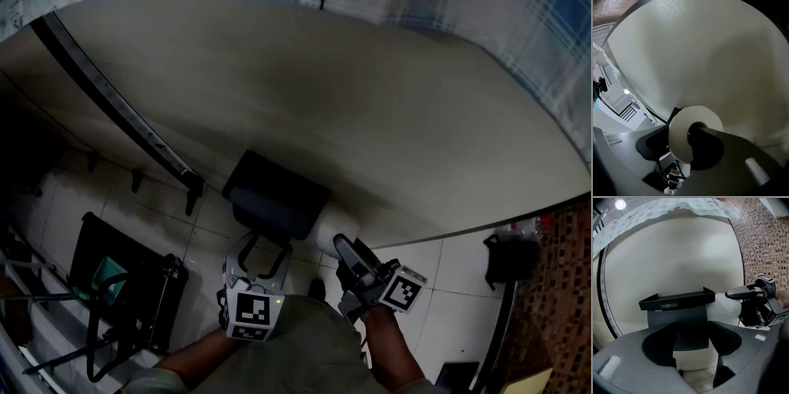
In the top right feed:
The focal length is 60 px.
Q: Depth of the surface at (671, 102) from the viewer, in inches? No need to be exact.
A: 7 inches.
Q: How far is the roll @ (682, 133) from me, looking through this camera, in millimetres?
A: 80 millimetres.
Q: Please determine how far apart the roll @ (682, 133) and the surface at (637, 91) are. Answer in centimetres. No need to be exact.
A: 40 centimetres.
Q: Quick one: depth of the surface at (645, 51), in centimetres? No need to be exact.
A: 6 centimetres.
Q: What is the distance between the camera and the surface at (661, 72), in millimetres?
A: 84 millimetres.
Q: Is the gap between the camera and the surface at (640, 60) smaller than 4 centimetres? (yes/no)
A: No.
